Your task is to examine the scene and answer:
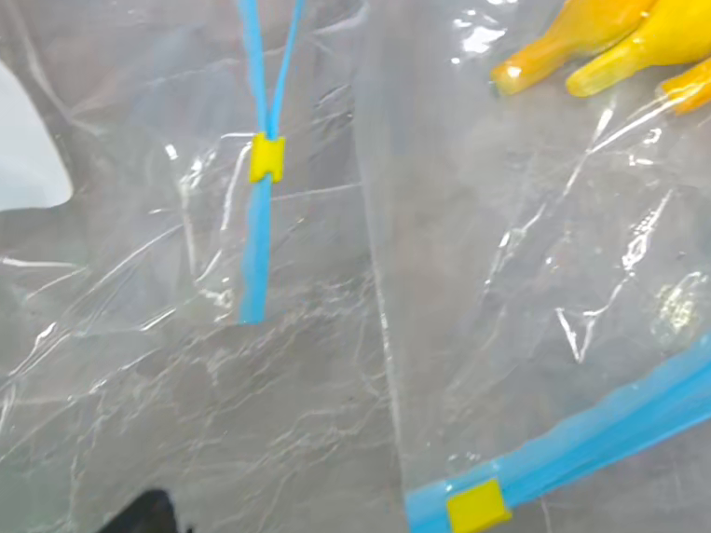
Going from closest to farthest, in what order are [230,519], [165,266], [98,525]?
[230,519], [98,525], [165,266]

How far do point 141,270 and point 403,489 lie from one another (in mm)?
143

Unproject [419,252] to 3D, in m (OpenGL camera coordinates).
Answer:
(0.025, 0.006, -0.232)

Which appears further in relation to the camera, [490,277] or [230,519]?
[230,519]

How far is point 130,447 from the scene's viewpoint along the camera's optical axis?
0.871ft

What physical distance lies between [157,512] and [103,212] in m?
0.226

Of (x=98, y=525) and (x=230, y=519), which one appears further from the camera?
(x=98, y=525)

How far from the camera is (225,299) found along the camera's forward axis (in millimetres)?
263

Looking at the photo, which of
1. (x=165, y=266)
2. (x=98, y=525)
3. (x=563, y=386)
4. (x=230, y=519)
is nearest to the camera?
(x=563, y=386)

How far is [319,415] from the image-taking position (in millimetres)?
234

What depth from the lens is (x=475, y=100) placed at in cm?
23.8

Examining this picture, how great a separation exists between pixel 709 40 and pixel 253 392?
20.2 cm

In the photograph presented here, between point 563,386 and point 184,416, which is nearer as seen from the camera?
point 563,386

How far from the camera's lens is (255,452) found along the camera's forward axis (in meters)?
0.241

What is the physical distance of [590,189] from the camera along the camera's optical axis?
208 mm

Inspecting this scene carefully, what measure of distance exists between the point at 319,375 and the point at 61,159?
0.472 feet

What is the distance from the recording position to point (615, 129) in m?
0.209

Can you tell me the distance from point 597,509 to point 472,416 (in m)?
0.046

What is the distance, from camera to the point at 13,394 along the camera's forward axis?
29.9cm

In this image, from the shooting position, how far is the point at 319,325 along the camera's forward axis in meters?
0.243

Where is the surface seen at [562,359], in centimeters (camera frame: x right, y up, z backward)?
(6.7, -2.8, -19.9)

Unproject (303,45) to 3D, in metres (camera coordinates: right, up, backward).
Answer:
(-0.022, 0.095, -0.286)

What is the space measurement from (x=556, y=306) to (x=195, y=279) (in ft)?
0.481
